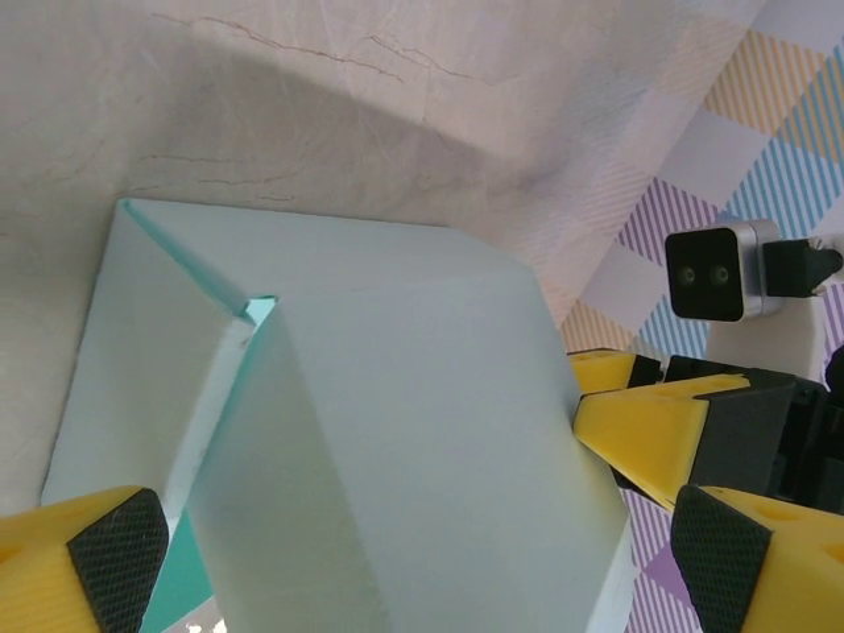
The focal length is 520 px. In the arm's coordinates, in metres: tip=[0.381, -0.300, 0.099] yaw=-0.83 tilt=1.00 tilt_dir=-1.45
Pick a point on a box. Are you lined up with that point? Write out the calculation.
Box: pixel (396, 394)
Where the gripper would land, going straight down: (388, 489)
Gap right in the picture ≈ 0.016 m
Gap up in the picture ≈ -0.001 m
Picture right, in the arm's axes = (cos(yaw), sin(yaw)) = (cos(-0.83), sin(-0.83)) = (0.675, -0.738)
Picture up, in the arm's axes = (-sin(yaw), cos(yaw)) = (0.738, 0.675)
Move = gap right · picture right + gap up · picture up = 0.016 · (0.675, -0.738) + (-0.001) · (0.738, 0.675) = (0.010, -0.012) m
Target = tip + move = (0.381, -0.300) + (0.010, -0.012) = (0.391, -0.312) m
Distance to move = √(0.010² + (-0.012)²) = 0.016 m
Lined up (within 0.02 m)? 0.016 < 0.02, so yes
